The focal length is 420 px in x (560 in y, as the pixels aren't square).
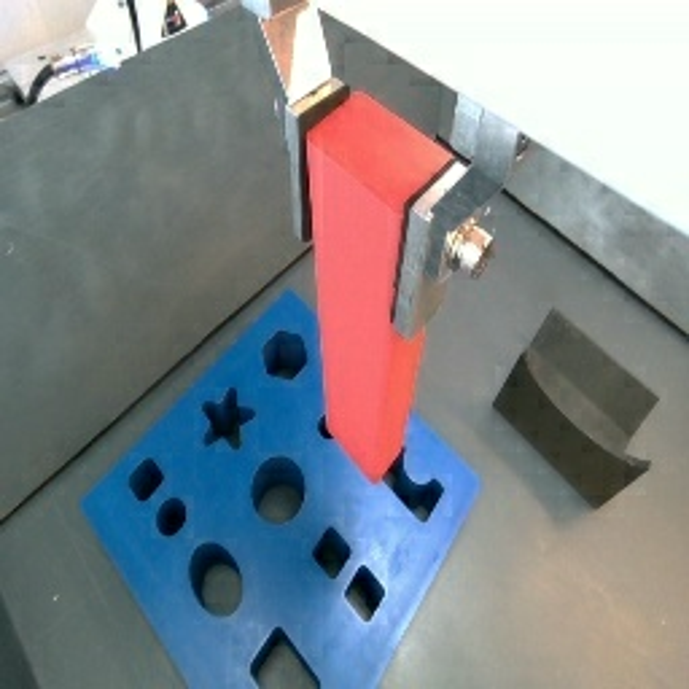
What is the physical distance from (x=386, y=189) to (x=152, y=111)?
349mm

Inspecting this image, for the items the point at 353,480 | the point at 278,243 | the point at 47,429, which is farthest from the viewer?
the point at 278,243

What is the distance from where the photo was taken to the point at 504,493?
1.315 ft

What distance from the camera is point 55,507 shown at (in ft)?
1.22

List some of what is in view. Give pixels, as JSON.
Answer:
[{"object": "blue board", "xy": [281, 526]}]

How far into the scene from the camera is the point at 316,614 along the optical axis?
0.30m

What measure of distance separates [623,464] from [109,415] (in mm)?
462

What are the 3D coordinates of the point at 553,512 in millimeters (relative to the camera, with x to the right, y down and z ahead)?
(205, 117, 396)

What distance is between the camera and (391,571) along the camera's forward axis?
0.32 metres

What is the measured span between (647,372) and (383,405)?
44.1 centimetres

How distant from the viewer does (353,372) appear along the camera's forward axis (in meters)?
0.18

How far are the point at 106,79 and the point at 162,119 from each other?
0.05 m

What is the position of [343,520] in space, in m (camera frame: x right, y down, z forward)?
(0.005, 0.102, 0.330)

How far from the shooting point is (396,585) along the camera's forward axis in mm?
312

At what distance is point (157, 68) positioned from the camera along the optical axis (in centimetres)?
37.8

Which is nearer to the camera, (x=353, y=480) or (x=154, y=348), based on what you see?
(x=353, y=480)

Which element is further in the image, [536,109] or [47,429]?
[47,429]

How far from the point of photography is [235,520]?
0.33m
